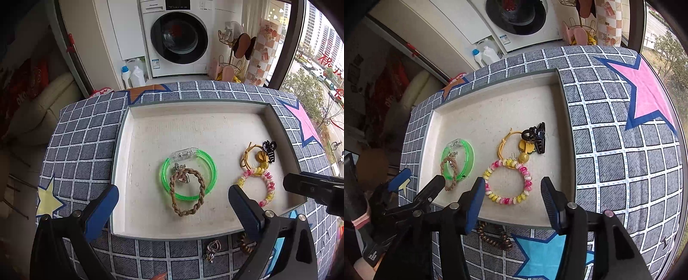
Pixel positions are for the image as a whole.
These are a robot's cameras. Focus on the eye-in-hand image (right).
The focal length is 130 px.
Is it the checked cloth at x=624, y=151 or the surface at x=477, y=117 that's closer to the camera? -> The checked cloth at x=624, y=151.
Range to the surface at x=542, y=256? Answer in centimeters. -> 13 centimetres.
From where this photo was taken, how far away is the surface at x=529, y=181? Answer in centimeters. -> 16 centimetres.
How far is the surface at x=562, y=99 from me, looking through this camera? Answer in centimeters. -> 18 centimetres.
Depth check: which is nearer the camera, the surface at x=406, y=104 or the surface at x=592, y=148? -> The surface at x=592, y=148.
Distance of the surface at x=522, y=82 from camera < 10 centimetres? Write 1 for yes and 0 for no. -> 0
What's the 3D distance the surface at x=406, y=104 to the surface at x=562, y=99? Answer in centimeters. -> 114 centimetres.
